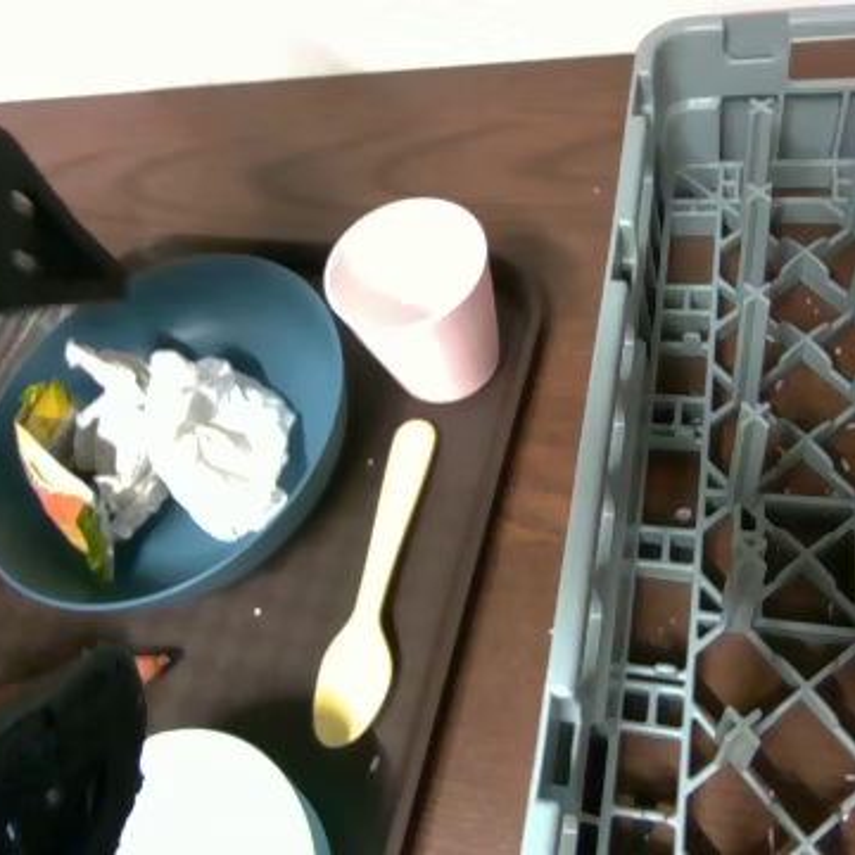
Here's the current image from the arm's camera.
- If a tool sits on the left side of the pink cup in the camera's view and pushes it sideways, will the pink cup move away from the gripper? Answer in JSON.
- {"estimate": "no"}
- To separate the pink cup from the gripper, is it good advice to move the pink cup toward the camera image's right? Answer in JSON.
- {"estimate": "no"}
